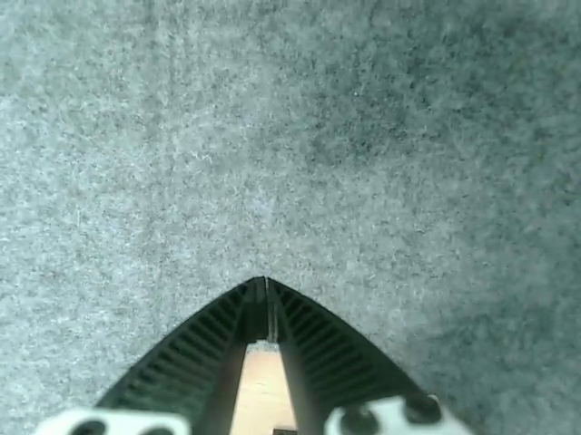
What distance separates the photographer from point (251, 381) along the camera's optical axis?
0.695ft

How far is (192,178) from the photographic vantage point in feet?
0.57

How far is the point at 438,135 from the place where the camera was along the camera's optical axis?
0.17 meters

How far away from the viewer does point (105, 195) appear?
17.7 cm

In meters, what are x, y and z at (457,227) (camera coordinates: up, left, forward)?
(-0.004, -0.075, 0.182)

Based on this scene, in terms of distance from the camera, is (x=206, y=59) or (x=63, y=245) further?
(x=63, y=245)

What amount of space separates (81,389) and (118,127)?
143 millimetres

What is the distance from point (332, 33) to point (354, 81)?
0.063 feet

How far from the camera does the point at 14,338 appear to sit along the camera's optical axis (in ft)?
0.67

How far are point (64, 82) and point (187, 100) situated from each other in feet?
0.16

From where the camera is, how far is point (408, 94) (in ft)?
0.53

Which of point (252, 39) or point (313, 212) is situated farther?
point (313, 212)

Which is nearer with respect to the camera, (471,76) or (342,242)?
(471,76)

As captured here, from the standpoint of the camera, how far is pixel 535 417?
0.685ft

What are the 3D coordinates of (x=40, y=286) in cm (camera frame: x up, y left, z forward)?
(-3.2, 11.7, 19.4)

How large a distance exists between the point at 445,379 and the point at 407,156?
0.376ft

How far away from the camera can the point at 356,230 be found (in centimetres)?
18.1

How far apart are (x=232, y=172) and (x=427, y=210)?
0.09m

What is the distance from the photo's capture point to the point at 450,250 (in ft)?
0.61

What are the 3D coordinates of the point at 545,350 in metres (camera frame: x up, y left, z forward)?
(-0.065, -0.126, 0.201)
